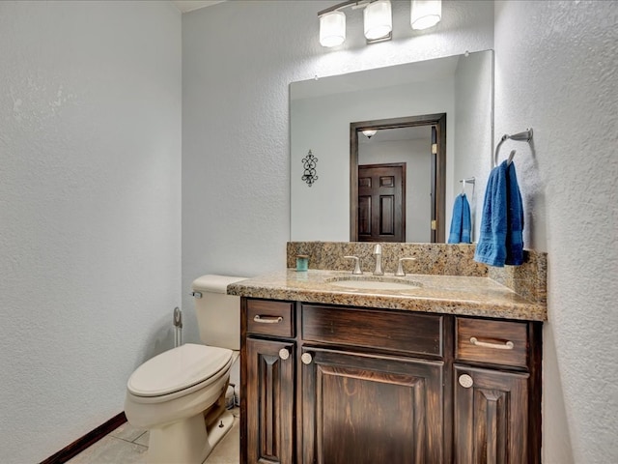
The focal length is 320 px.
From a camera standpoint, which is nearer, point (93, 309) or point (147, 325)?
point (93, 309)

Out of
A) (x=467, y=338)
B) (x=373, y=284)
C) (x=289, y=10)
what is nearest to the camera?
(x=467, y=338)

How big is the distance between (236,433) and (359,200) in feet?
4.75

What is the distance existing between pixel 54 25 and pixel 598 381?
7.63 feet

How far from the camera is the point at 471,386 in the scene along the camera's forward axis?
40.4 inches

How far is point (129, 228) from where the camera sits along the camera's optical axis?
72.0 inches

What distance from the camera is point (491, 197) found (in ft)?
3.92

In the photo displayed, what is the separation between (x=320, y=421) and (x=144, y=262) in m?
1.37

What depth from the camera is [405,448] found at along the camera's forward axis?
110 cm

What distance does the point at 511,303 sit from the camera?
1.01m

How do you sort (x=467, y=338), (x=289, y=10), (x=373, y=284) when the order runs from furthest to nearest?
(x=289, y=10) → (x=373, y=284) → (x=467, y=338)

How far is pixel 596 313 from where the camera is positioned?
715 mm

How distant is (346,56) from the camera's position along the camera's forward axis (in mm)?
1764

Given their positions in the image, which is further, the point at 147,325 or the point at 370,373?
the point at 147,325

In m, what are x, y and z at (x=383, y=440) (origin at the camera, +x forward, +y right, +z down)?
(1.13, 0.27, 0.74)

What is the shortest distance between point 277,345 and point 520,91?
134 centimetres

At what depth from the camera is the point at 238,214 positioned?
2.00 metres

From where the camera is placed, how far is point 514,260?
3.59ft

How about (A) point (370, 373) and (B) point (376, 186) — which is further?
(B) point (376, 186)

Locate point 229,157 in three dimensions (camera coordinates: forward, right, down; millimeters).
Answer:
(2020, -506, -476)

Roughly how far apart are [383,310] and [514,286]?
53cm

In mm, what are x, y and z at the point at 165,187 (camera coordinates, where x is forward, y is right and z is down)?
(2049, -924, -289)

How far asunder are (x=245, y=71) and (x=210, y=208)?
89cm
